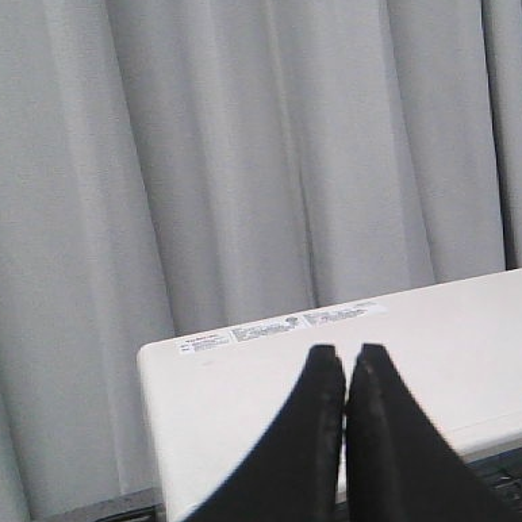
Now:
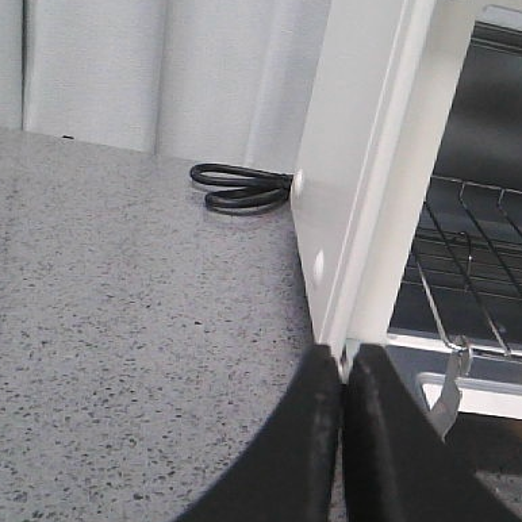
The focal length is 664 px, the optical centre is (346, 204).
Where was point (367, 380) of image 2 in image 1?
on the gripper
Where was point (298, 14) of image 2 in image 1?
[125, 352]
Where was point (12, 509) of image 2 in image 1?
out of view
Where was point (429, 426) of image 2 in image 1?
on the gripper
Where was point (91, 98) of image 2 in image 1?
out of view
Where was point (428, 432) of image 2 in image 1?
on the gripper
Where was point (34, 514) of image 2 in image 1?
out of view
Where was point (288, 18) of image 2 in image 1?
[118, 359]
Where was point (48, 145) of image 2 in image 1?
out of view
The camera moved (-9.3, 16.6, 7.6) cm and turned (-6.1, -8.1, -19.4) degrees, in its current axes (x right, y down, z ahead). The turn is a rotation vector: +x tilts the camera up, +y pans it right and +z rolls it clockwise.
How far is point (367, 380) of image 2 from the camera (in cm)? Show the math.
In image 1: it moves with the camera, so can't triangulate
Depth by eye ~ 9.6 cm
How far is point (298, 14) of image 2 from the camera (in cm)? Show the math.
In image 1: (125, 352)
Lens distortion: small
With the camera's turn undone = (125, 352) rotated by (6.1, 8.1, 19.4) degrees = (203, 214)
Disparity in y = 214 - 14 = 200 px
Pixels from centre = 214 - 204 = 10 px
Depth = (focal length * move down - pixels from centre * move ahead) / disparity = (664 * 16.6 - 10 * 7.6) / 200 = (11022.4 - 76) / 200 = 10946.4 / 200 = 54.7 cm
